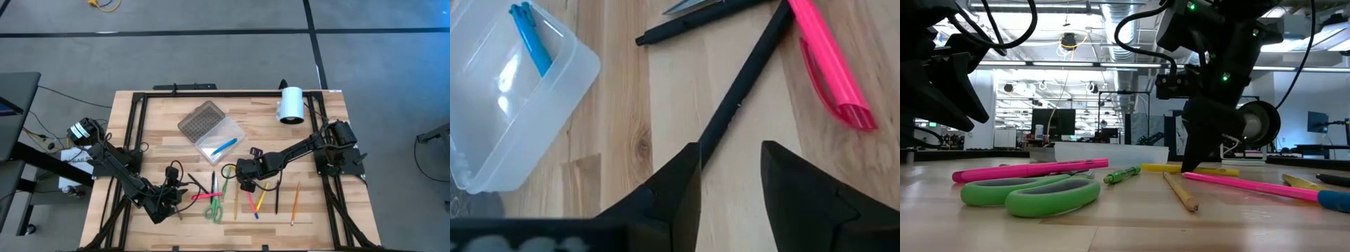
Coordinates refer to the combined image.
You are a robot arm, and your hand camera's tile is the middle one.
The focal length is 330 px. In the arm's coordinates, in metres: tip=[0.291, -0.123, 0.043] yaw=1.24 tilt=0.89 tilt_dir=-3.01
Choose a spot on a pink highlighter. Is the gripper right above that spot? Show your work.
Pink highlighter: at (809, 26)
Spot straight below the gripper: (782, 182)
Error right in the image ≈ 0.025 m
Error up in the image ≈ 0.068 m
Image right, in the arm's axes = (cos(yaw), sin(yaw)) = (cos(1.24), sin(1.24)) = (0.325, 0.946)
Image up, in the arm's axes = (-sin(yaw), cos(yaw)) = (-0.946, 0.325)
Move = error right × image right + error up × image up = 0.025 × (0.325, 0.946) + 0.068 × (-0.946, 0.325) = (-0.056, 0.046) m
Goal = tip + move = (0.291, -0.123) + (-0.056, 0.046) = (0.235, -0.077) m
Length of the move = √((-0.056)² + 0.046²) = 0.072 m
Lined up (within 0.02 m)? 0.072 ≥ 0.02, so no
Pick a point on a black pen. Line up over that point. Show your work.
Black pen: at (747, 76)
Spot straight below the gripper: (782, 182)
Error right in the image ≈ -0.010 m
Error up in the image ≈ 0.055 m
Image right, in the arm's axes = (cos(yaw), sin(yaw)) = (cos(1.24), sin(1.24)) = (0.325, 0.946)
Image up, in the arm's axes = (-sin(yaw), cos(yaw)) = (-0.946, 0.325)
Move = error right × image right + error up × image up = -0.010 × (0.325, 0.946) + 0.055 × (-0.946, 0.325) = (-0.055, 0.008) m
Goal = tip + move = (0.291, -0.123) + (-0.055, 0.008) = (0.236, -0.115) m
Length of the move = √((-0.055)² + 0.008²) = 0.056 m
Lined up already (within 0.02 m)? 0.056 ≥ 0.02, so no
